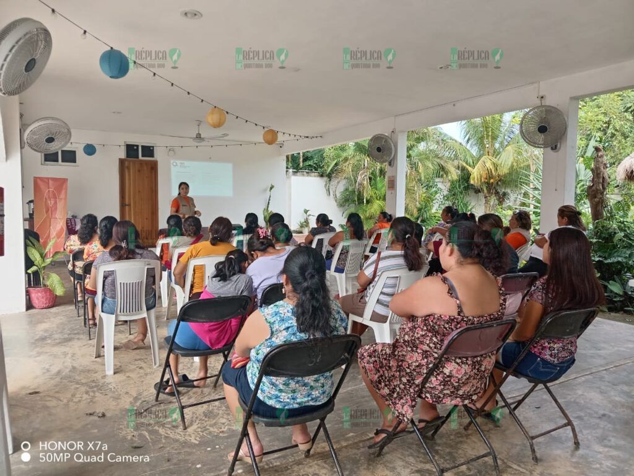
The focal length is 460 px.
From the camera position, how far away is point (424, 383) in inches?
76.0

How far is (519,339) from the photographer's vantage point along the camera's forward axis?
231 cm

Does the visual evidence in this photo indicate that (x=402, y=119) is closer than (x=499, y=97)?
No

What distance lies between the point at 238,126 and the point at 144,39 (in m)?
5.14

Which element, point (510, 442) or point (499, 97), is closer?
point (510, 442)

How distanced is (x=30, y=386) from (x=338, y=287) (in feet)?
10.0

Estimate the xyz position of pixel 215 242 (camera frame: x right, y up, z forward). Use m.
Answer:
(-0.80, -0.03, 3.57)

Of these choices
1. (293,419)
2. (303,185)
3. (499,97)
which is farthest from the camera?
(303,185)

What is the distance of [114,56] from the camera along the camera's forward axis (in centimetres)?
357

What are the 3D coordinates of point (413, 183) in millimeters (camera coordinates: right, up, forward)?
(2381, 1340, 11289)

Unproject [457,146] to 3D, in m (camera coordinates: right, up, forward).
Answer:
(3.54, 2.30, 11.52)

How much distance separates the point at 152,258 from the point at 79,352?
1.01 metres

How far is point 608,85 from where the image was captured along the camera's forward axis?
17.1 feet

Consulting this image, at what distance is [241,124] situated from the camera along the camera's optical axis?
9.39 m

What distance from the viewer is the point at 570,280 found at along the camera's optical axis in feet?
7.22

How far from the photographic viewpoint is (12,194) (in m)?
4.82

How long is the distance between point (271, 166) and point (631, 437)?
11.0m

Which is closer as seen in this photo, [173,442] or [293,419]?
[293,419]

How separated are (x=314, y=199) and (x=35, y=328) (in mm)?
9933

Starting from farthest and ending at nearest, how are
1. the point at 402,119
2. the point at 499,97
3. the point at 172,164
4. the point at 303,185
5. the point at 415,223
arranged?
1. the point at 303,185
2. the point at 172,164
3. the point at 402,119
4. the point at 499,97
5. the point at 415,223

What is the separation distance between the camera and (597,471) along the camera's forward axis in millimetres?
2098

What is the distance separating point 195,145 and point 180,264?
28.1 feet

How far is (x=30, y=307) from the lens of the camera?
509 centimetres
